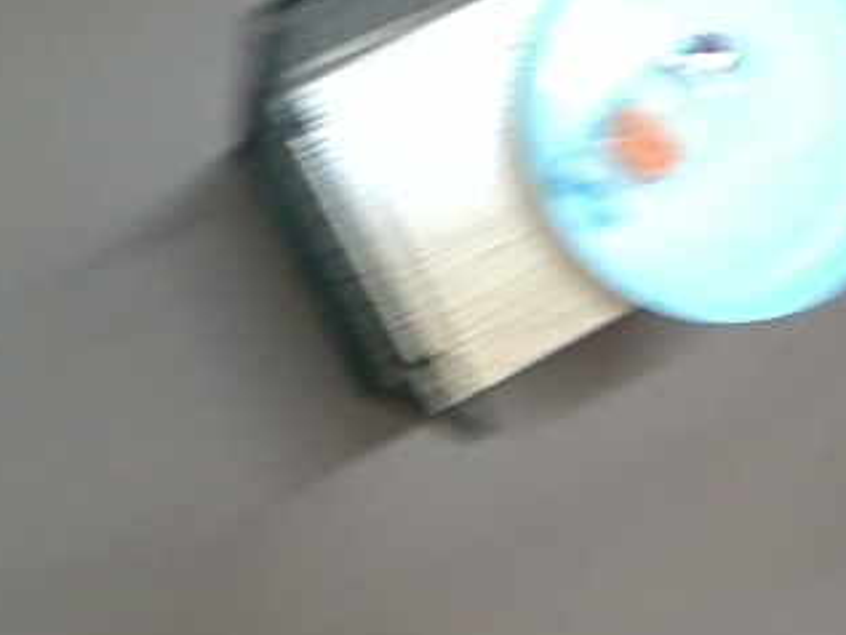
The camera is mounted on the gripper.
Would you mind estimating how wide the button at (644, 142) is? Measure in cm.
It's about 3.4cm across.

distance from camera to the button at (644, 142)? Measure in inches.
The camera is 17.0in from the button at (644, 142).

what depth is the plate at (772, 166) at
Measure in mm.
Close to 452mm.

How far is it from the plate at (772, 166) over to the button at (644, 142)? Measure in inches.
Just about 2.5in.

